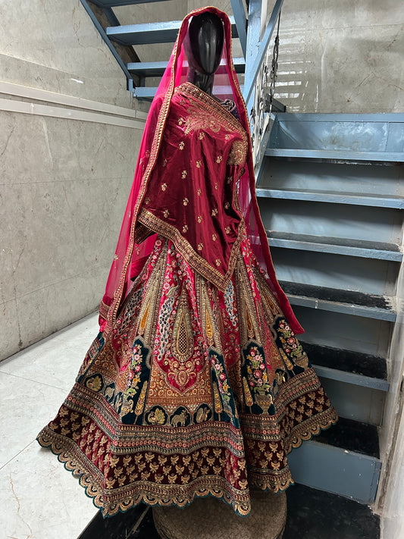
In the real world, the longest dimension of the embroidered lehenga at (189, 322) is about 1.7 meters.
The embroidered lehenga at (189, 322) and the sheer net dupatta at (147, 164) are 0.5 meters apart.
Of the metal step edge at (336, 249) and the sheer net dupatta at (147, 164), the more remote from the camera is the metal step edge.
